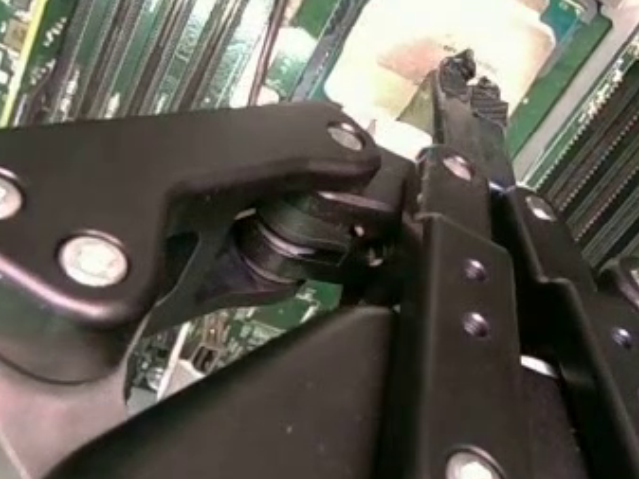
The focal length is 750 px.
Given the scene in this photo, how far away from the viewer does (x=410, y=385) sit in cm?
7.2

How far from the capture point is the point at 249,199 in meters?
0.099

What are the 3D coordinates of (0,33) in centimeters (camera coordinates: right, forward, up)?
(-7.2, 17.3, 4.7)

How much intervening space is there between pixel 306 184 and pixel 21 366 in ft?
0.151

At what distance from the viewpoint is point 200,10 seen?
0.542ft

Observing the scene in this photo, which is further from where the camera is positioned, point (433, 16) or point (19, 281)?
point (433, 16)

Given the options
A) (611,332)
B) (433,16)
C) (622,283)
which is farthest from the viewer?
(433,16)

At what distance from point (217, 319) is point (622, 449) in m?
0.161

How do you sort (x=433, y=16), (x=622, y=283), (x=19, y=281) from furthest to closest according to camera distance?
1. (x=433, y=16)
2. (x=622, y=283)
3. (x=19, y=281)

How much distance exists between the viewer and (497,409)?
7.3cm

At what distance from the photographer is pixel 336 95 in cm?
17.1

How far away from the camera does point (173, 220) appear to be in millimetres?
88

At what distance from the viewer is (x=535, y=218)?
12.1 cm

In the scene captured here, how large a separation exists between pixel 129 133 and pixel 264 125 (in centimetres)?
2.2

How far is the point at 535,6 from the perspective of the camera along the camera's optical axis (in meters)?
0.156

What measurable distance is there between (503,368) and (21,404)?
4.6 cm

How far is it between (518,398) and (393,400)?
13mm

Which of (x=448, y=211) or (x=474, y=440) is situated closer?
(x=474, y=440)

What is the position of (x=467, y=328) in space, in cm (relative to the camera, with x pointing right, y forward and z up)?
(1.7, 8.5, -1.0)

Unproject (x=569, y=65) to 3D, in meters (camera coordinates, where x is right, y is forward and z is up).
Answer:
(0.060, 0.171, 0.041)

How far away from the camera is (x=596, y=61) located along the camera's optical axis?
170 millimetres

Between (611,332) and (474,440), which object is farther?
(611,332)
